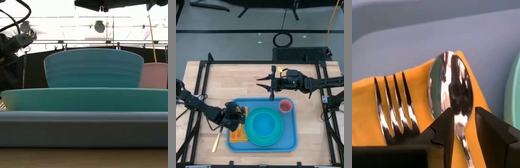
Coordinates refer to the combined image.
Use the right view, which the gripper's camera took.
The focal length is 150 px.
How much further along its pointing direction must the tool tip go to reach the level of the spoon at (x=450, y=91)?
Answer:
Something like 1.5 cm.
